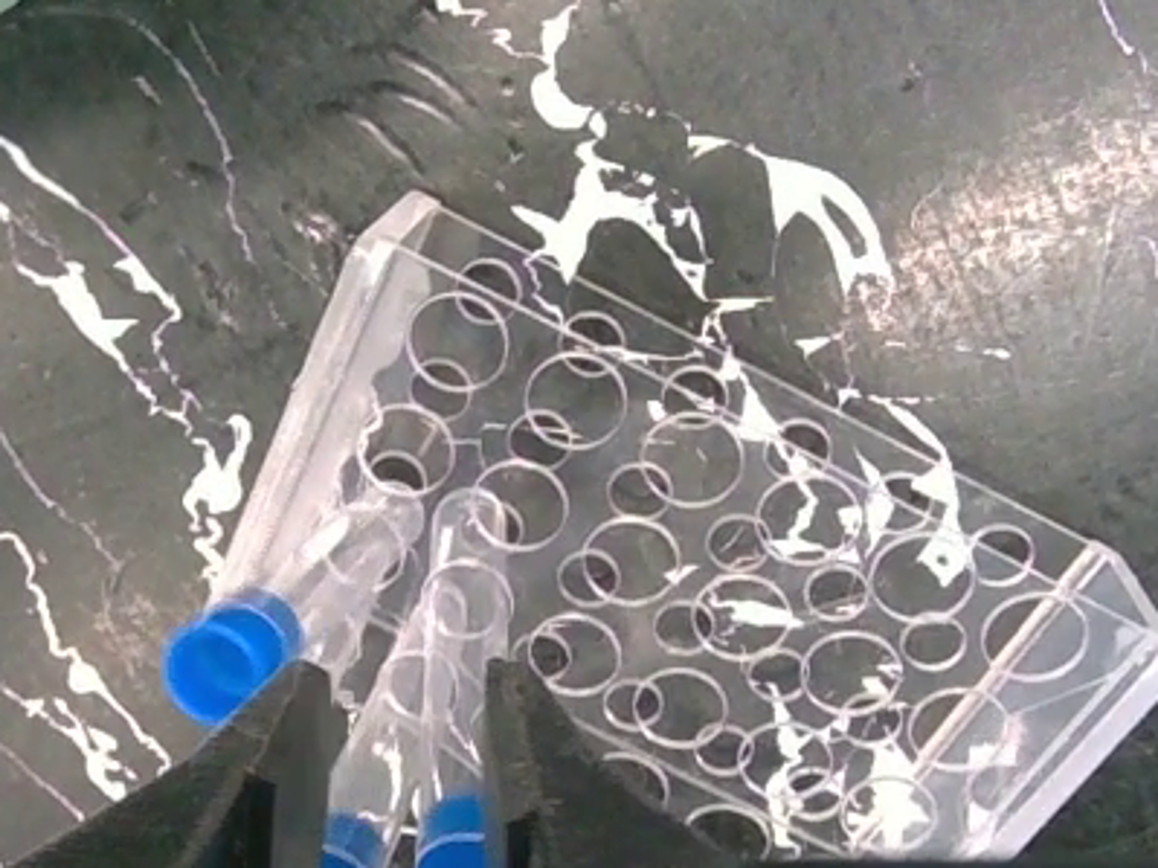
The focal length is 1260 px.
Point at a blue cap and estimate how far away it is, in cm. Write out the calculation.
Pixel: (233, 645)
Edge pixels: (175, 699), (286, 601)
Span in the image = sqrt((286 - 175)^2 + (699 - 601)^2) = 148 px
True span: about 1.8 cm
Depth = focal length * true span / span in the image = 1260 * 1.8 / 148 = 15.3 cm
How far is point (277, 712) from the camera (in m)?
0.129
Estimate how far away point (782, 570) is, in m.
0.220
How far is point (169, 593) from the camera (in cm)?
24.8
